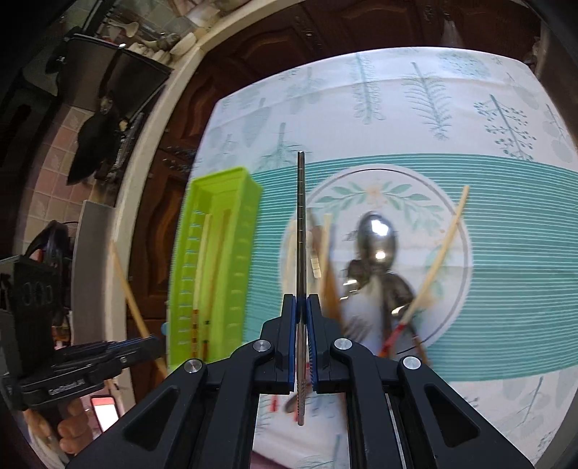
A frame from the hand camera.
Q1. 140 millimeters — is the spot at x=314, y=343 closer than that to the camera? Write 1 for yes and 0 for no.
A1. 1

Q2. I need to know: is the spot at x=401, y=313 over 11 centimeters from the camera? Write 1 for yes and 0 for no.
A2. 1

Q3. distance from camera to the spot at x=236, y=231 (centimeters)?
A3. about 24.2 centimeters

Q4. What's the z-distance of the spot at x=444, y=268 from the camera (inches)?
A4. about 6.7 inches

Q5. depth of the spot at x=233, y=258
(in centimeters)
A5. about 24.1 centimeters

